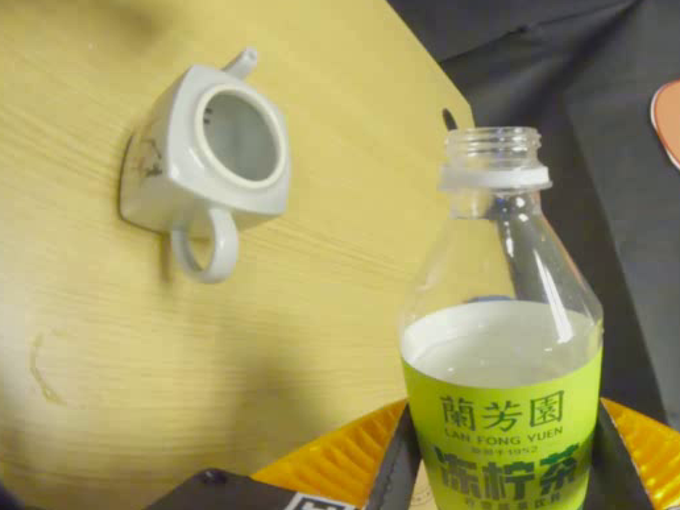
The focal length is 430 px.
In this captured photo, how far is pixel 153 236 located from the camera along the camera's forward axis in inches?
6.40

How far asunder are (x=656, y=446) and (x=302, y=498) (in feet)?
0.294

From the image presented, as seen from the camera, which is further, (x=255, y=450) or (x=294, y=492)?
(x=255, y=450)

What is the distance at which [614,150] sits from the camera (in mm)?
572

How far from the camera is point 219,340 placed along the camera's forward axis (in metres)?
0.175

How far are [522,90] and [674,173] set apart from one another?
326mm

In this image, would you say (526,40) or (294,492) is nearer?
(294,492)

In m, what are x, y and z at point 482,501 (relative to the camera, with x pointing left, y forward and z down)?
(-0.035, 0.106, 0.085)

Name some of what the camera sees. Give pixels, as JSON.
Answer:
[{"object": "white teapot", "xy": [200, 164]}, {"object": "uncapped water bottle", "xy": [501, 355]}, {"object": "wooden table", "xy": [62, 355]}]

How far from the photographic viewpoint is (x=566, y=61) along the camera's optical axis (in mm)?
641

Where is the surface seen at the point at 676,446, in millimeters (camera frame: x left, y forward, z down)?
(-80, 76, 59)

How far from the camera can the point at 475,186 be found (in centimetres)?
10.3

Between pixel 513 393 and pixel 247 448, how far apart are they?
11.9cm

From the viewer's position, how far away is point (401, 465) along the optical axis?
10.5 cm

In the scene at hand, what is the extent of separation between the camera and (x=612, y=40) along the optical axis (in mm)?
578

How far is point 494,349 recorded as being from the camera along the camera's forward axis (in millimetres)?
95

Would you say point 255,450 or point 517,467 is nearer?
point 517,467

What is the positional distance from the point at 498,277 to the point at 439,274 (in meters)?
0.016
